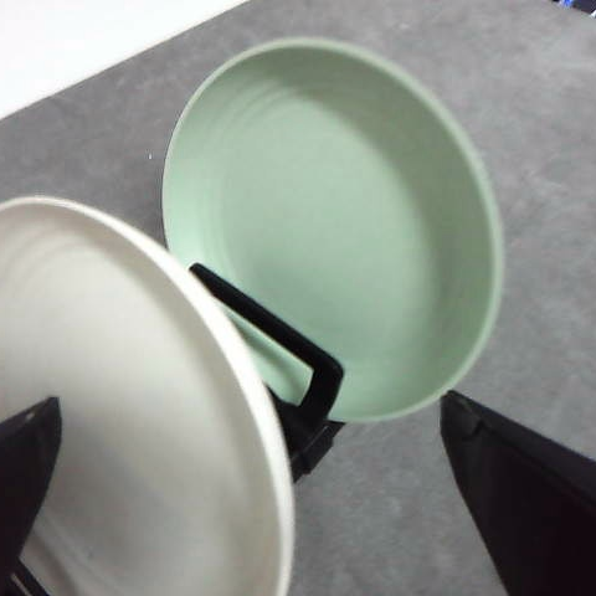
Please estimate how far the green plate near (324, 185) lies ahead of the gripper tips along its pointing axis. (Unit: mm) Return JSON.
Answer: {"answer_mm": 200}
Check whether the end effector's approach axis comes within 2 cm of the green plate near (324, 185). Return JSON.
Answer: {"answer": false}
